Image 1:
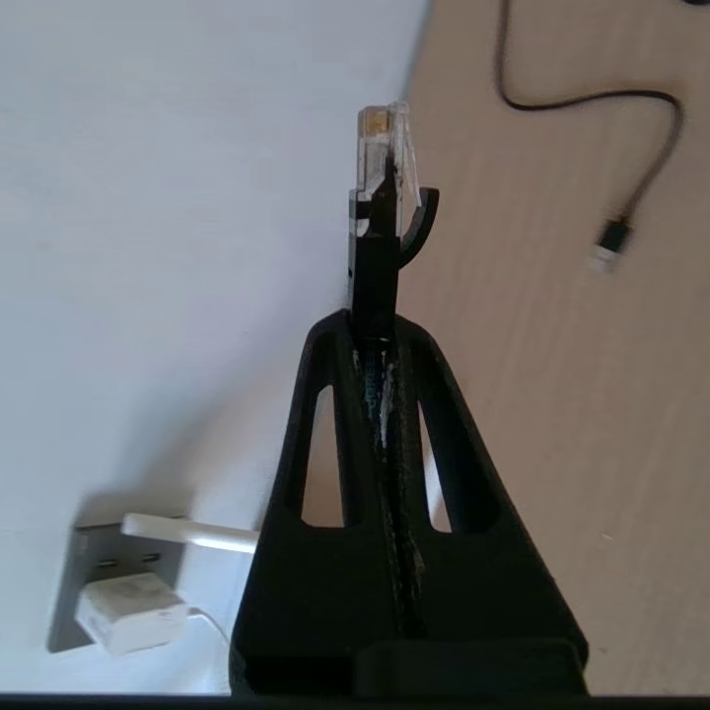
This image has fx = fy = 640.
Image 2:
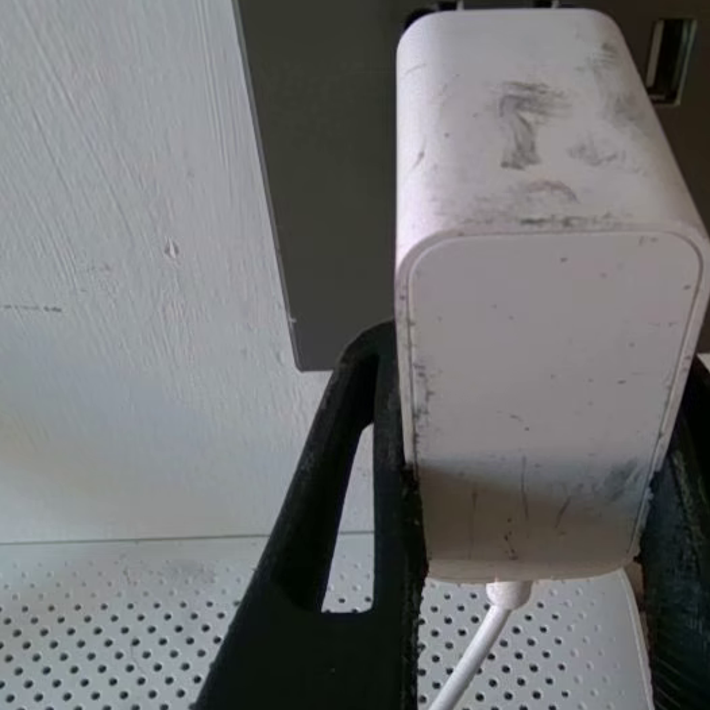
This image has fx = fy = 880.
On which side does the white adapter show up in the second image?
Right
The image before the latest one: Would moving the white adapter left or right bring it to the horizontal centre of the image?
Right
